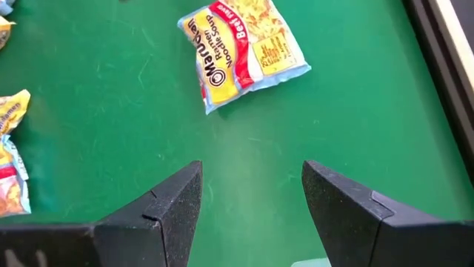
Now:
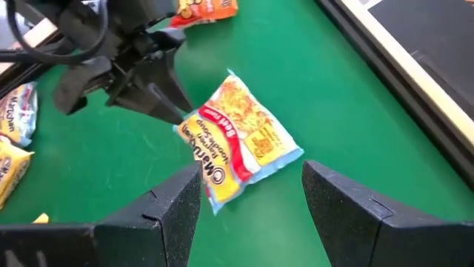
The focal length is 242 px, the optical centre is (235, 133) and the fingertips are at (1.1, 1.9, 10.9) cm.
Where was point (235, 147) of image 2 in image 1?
[242, 51]
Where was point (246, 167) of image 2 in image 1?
[249, 73]
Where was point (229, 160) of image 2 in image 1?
[233, 64]
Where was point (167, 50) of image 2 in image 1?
out of view
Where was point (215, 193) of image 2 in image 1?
[211, 94]
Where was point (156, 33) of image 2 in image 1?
out of view
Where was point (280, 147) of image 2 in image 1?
[288, 59]
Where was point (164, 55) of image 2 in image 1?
out of view
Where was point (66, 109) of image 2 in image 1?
out of view
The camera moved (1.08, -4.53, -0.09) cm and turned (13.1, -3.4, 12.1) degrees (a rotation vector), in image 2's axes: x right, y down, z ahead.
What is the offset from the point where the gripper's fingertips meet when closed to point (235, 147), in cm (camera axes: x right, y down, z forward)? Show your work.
In image 1: (242, 51)
Lens distortion: small
Without the rotation = (242, 51) rotated by (-13.1, 3.4, -12.1) degrees = (245, 108)
Parallax in y = 108 − 147 = -39 px
Pixels from centre = 108 − 133 = -25 px
Depth = (focal length × move down − pixels from centre × move ahead) / parallax = (242 × (-4.53) − (-25) × (-0.09)) / (-39) = (-1096.26 − 2.25) / (-39) = -1098.51 / (-39) = 28.2 cm
Right of the camera = (x − centre x) × depth / focal length = (235 − 235) × 28.2 / 242 = 0.0 cm
Down from the camera = (y − centre y) × depth / focal length = (147 − 133) × 28.2 / 242 = 1.6 cm
From the fingertips = (right, down, depth) − fingertips = (0.0, 1.6, 28.2) − (1.1, 1.9, 10.9) = (-1.1, -0.3, 17.3) cm
If I closed now, would that point be between the fingertips? no
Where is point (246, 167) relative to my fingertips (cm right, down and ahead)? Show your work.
In image 1: (249, 73)
Lens distortion: small
Without the rotation = (249, 73) rotated by (-13.1, 3.4, -12.1) degrees = (256, 126)
Parallax in y = 126 − 167 = -41 px
Pixels from centre = 126 − 133 = -7 px
Depth = (focal length × move down − pixels from centre × move ahead) / parallax = (242 × (-4.53) − (-7) × (-0.09)) / (-41) = (-1096.26 − 0.63) / (-41) = -1096.89 / (-41) = 26.8 cm
Right of the camera = (x − centre x) × depth / focal length = (246 − 235) × 26.8 / 242 = 1.2 cm
Down from the camera = (y − centre y) × depth / focal length = (167 − 133) × 26.8 / 242 = 3.8 cm
From the fingertips = (right, down, depth) − fingertips = (1.2, 3.8, 26.8) − (1.1, 1.9, 10.9) = (0.1, 1.9, 15.9) cm
If I closed now, would that point be between the fingertips? no
